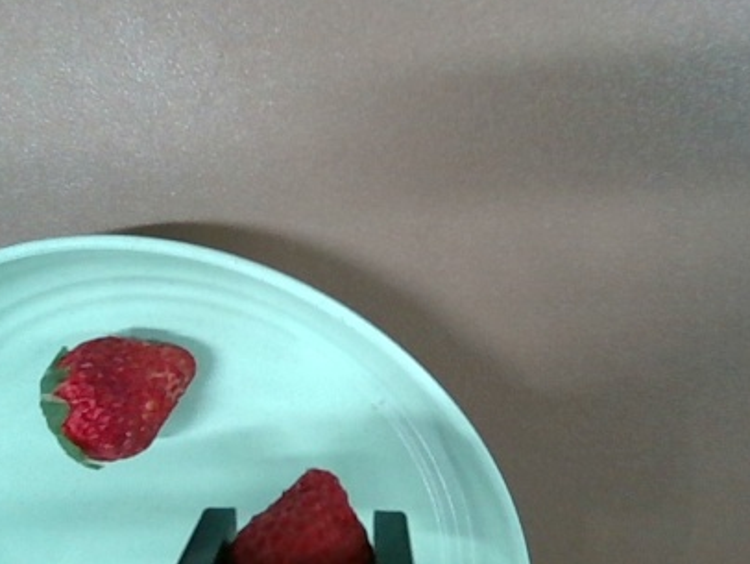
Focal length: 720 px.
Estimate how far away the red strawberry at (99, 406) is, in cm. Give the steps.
Real span ≈ 3.2 cm
Opposite edges: (69, 454), (143, 339)
Apparent span = √((143 − 69)² + (454 − 339)²) = 137 px
Depth = focal length × real span / apparent span = 720 × 3.2 / 137 = 16.8 cm
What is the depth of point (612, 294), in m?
0.179
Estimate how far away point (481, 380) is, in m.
0.188
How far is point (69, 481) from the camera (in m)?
0.205
